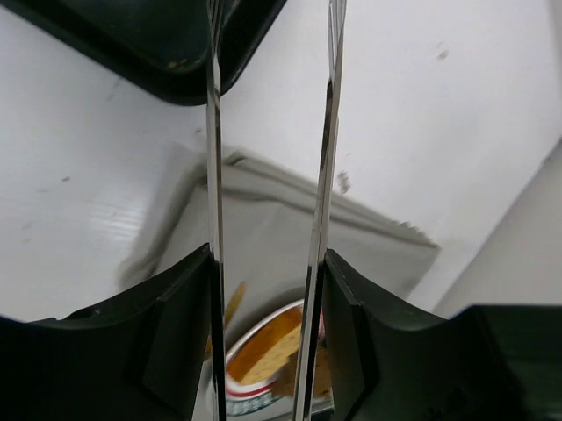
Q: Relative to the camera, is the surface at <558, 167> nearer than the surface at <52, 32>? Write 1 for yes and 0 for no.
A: 0
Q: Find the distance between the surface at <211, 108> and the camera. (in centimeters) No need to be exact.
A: 24 cm or so.
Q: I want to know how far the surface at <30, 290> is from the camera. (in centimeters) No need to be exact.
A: Close to 23 cm.
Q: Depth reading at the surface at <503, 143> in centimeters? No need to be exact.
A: It's roughly 55 cm from the lens.
